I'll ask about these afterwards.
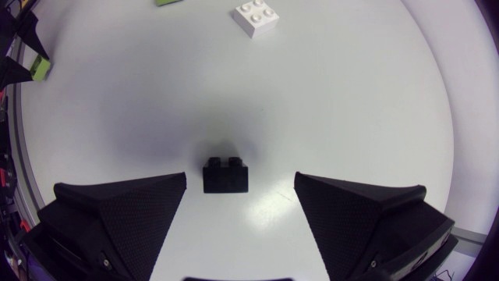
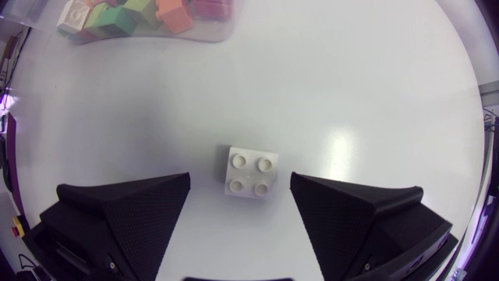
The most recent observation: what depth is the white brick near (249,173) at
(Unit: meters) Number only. 0.111
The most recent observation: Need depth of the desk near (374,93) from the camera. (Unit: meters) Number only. 0.128
